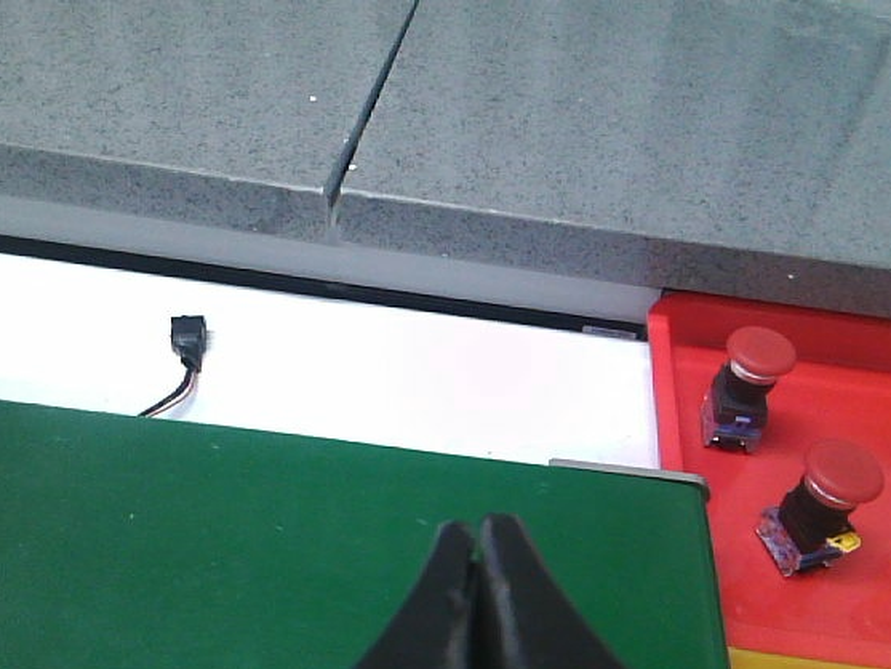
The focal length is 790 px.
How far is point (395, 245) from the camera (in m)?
0.51
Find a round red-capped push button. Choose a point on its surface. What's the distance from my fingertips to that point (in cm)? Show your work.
Where the fingertips would meet: pixel (494, 582), depth ≈ 11.7 cm
Round red-capped push button: pixel (843, 476), depth ≈ 38.3 cm
Ahead = object depth − fingertip depth = 38.3 − 11.7 = 26.6 cm
Right of the fingertips ≈ 17.5 cm
Down from the fingertips ≈ 2.1 cm
Straight-line distance = √(ahead² + right² + down²) = √(26.6² + 17.5² + 2.1²) = 31.9 cm
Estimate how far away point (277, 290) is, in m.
0.56
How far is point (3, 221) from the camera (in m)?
0.55
